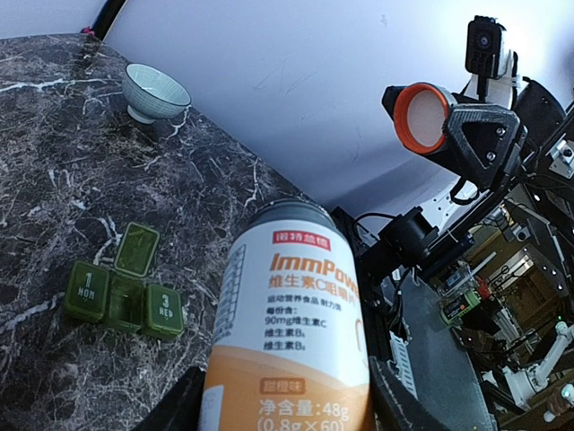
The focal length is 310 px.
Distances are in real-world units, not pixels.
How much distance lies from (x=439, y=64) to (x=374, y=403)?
69.2 cm

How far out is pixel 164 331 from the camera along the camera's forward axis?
0.20m

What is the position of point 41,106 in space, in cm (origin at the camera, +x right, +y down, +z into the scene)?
(-28.4, -13.2, 27.5)

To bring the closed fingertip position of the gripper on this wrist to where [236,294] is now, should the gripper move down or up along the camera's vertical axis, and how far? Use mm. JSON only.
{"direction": "up", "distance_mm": 30}

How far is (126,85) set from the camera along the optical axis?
0.35 metres

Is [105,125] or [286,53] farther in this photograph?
[286,53]

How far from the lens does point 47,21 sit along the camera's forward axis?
37.6 cm

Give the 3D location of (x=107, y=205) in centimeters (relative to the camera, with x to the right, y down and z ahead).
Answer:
(-16.6, -1.1, 26.5)

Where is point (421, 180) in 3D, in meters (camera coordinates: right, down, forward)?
(0.344, -0.087, 0.692)

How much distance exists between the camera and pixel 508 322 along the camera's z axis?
3.25 metres

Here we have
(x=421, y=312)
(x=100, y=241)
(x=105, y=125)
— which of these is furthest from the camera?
(x=421, y=312)

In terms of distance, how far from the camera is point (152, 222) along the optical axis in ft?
0.97

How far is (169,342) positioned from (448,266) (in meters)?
0.89

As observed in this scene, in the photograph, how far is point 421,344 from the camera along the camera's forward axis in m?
0.53

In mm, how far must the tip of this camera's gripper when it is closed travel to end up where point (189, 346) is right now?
164

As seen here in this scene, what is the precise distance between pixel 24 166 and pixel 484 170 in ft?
1.28

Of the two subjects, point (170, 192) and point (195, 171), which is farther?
point (195, 171)

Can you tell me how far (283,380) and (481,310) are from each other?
3.80m

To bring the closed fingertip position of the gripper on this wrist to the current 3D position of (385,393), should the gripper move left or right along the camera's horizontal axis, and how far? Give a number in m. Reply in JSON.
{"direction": "right", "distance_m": 0.026}

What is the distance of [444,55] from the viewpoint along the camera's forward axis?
54.0 centimetres

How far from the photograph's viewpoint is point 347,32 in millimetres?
545

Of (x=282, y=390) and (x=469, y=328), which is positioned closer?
(x=282, y=390)

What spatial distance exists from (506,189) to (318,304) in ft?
2.70

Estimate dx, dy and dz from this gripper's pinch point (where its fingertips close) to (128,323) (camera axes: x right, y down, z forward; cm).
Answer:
(-10.8, 2.1, 9.7)

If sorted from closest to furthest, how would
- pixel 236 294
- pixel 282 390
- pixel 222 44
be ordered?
pixel 282 390 → pixel 236 294 → pixel 222 44

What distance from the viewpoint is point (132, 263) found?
213 millimetres

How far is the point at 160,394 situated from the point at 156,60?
2.179 ft
